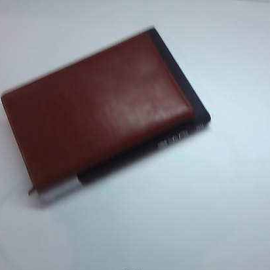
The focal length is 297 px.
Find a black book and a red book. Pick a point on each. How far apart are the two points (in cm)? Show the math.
Black book: pixel (183, 78), depth: about 42.1 cm
Red book: pixel (97, 108), depth: about 39.2 cm
Gap in the image plane: about 12.4 cm
Depth gap = 42.1 - 39.2 = 2.9 cm
Straight-line distance = sqrt(gap in the image plane^2 + depth gap^2) = sqrt(12.4^2 + 2.9^2) = 12.7 cm
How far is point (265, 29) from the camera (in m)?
0.465
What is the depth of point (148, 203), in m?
0.394
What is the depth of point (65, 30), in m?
0.493
